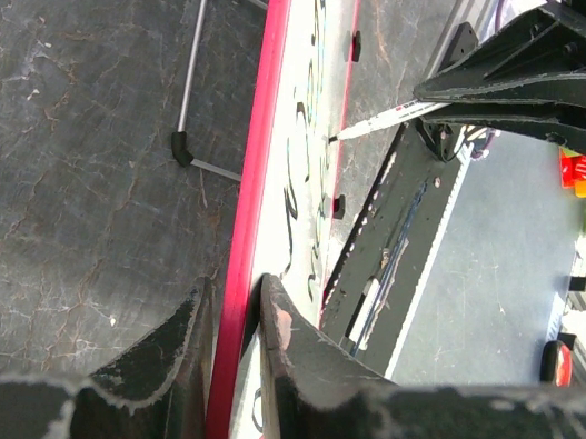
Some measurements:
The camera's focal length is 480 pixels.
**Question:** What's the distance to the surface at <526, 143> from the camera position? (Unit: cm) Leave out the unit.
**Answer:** 78.9

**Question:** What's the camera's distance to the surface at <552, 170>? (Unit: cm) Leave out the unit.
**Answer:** 86.4

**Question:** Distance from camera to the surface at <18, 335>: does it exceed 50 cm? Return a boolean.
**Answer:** False

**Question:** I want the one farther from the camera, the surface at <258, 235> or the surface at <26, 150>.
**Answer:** surface at <26, 150>

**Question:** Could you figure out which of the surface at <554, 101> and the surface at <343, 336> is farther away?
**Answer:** surface at <343, 336>

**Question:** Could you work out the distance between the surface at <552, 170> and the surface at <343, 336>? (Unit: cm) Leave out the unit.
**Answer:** 59.0

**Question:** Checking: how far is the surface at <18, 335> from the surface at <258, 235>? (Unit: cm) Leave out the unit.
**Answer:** 21.4

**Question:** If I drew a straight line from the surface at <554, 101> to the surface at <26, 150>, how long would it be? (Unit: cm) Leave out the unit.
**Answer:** 29.6

